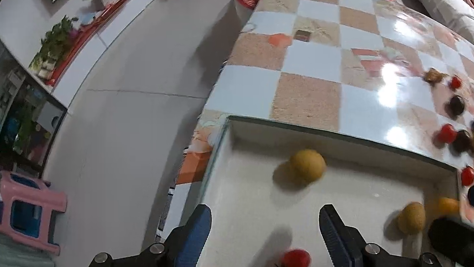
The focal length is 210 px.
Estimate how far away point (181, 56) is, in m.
1.02
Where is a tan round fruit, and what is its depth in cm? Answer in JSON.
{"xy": [308, 163], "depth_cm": 14.3}
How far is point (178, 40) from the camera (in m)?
1.08
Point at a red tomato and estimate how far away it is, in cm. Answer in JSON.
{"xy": [295, 261], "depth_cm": 12.1}
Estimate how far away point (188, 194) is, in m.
0.16
